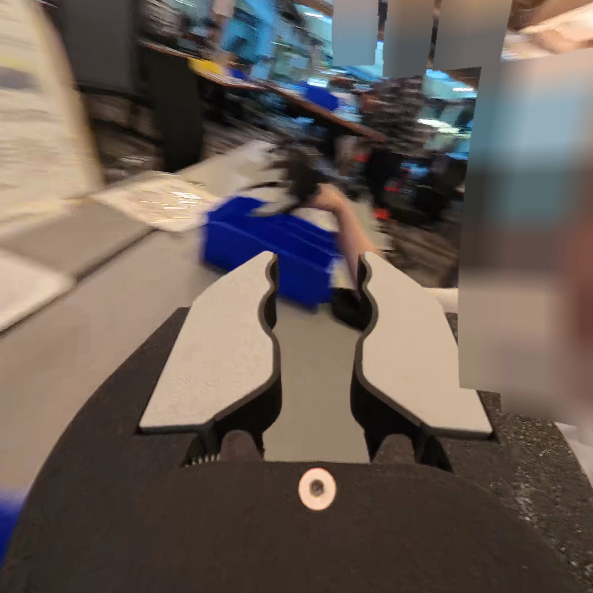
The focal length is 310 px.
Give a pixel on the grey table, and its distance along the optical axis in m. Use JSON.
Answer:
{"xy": [73, 343], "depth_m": 0.418}

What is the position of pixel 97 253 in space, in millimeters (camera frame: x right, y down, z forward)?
(-341, -78, 560)

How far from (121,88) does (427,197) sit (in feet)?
8.079

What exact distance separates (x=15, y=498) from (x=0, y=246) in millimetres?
381

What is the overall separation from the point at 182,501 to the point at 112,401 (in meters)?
0.031

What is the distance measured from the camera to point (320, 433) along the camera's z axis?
43.6 cm

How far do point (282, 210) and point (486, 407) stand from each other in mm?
569

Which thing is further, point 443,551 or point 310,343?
point 310,343

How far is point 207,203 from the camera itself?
0.874 meters

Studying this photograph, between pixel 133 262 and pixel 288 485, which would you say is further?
pixel 133 262

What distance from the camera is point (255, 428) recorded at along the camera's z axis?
0.075m

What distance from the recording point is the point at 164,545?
0.156 ft

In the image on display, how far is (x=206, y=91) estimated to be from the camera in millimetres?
4541

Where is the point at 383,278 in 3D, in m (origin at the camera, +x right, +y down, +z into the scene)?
(0.031, -0.007, 0.107)

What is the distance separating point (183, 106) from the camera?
1317mm

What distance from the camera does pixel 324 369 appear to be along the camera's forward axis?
20.83 inches

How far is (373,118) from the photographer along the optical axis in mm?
2165

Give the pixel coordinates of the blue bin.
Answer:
(271,249)

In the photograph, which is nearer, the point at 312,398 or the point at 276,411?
the point at 276,411
